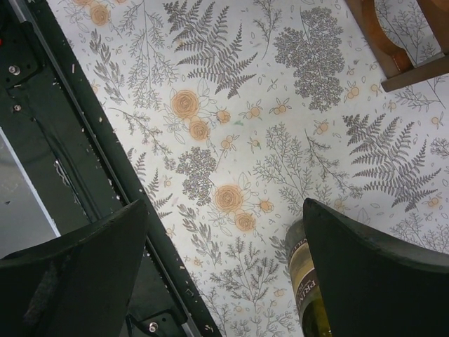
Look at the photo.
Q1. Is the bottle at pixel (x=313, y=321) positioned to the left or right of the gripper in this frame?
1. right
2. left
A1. 1

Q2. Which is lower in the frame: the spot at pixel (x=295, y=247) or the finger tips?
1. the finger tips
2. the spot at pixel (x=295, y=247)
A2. 2

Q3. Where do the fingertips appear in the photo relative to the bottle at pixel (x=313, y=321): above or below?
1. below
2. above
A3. 2

